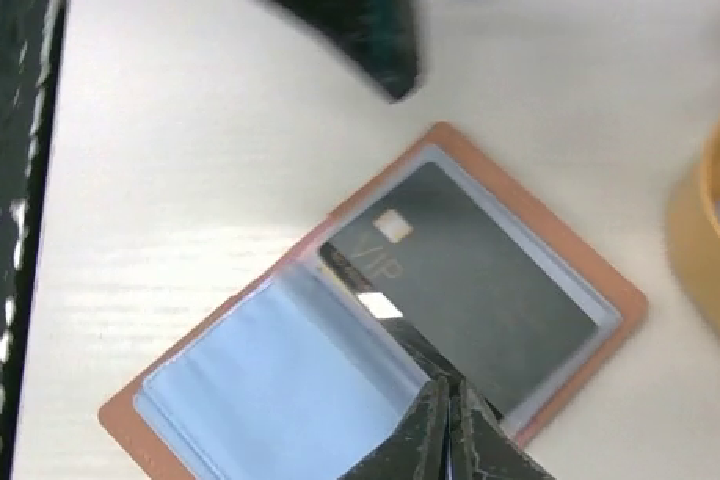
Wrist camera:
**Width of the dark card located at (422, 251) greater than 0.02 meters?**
yes

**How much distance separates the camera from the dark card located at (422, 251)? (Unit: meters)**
0.236 meters.

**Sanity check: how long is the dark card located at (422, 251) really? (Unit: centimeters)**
It comes to about 8.6 centimeters.

